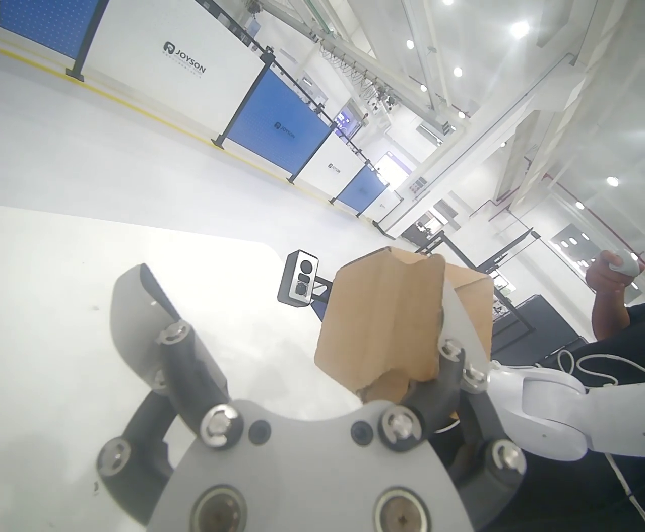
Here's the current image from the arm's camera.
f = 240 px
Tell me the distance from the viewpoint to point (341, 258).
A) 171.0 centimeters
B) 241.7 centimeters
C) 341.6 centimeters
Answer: C
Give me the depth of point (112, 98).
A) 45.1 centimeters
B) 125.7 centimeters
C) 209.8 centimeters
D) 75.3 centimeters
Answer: C
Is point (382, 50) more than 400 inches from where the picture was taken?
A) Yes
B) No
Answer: B
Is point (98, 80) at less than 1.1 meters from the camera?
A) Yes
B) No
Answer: B
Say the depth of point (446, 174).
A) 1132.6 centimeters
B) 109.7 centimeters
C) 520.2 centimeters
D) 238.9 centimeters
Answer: C
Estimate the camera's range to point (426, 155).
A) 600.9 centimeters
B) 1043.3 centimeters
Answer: A
